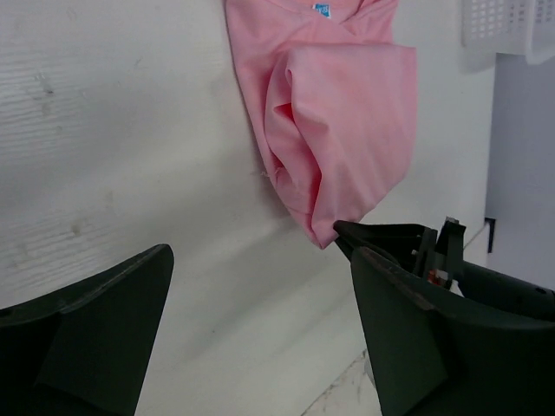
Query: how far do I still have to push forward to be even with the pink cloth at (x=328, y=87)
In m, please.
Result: 0.189 m.
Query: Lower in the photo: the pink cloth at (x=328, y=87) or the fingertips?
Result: The fingertips.
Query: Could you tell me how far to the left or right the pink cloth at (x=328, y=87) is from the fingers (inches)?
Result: 2.0 in right.
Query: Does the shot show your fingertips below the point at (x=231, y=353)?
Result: No.
